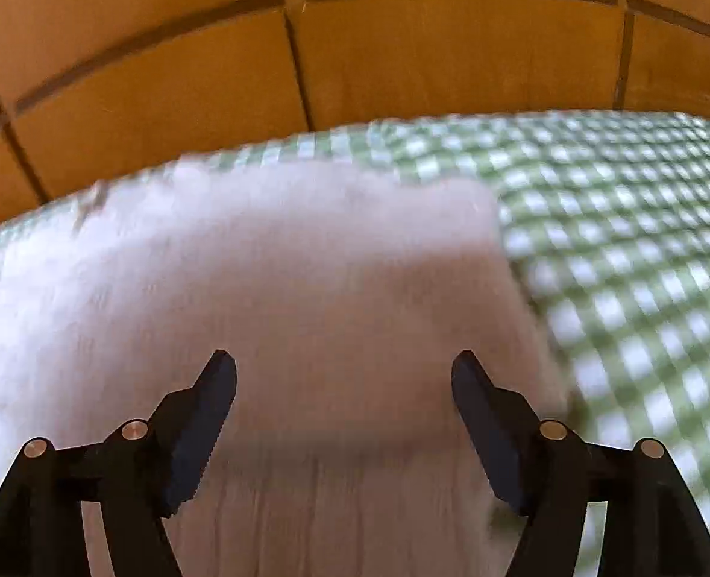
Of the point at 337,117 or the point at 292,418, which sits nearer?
the point at 292,418

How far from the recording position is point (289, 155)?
28.6 centimetres

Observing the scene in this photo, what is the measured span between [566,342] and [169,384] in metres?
0.183

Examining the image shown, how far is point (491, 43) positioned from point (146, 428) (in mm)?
412

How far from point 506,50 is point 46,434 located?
49.4cm

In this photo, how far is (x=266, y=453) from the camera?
0.133m

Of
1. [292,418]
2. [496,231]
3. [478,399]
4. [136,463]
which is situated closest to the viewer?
[136,463]

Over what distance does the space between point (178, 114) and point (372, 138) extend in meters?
0.215

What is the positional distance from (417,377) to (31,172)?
1.730 feet

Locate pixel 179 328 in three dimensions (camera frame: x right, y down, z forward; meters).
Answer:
(-0.091, 0.022, 0.179)

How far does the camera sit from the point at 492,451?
0.268ft

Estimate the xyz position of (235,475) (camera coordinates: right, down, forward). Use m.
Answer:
(-0.046, 0.074, 0.128)

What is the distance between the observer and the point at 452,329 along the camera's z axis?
0.161m

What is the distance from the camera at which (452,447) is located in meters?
0.127

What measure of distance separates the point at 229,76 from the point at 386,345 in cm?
31.0

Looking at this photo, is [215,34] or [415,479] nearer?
[415,479]

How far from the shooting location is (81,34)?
23.5 centimetres

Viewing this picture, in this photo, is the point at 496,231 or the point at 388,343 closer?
the point at 388,343

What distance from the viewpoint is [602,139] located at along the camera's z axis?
267 mm

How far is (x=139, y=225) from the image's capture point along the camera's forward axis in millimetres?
245

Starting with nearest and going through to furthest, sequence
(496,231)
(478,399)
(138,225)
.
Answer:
1. (478,399)
2. (496,231)
3. (138,225)

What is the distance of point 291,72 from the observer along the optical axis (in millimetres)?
316

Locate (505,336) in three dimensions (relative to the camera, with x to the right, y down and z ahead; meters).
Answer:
(0.066, 0.022, 0.154)
